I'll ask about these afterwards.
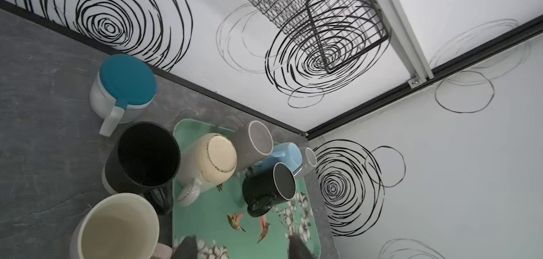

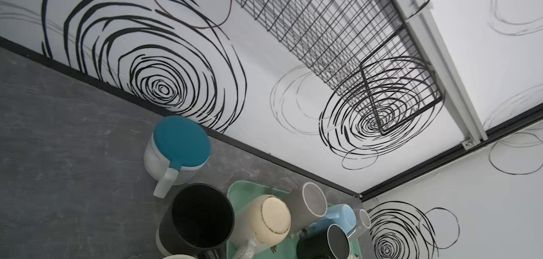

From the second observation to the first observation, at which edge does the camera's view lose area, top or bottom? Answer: top
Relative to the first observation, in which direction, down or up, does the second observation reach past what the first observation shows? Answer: up
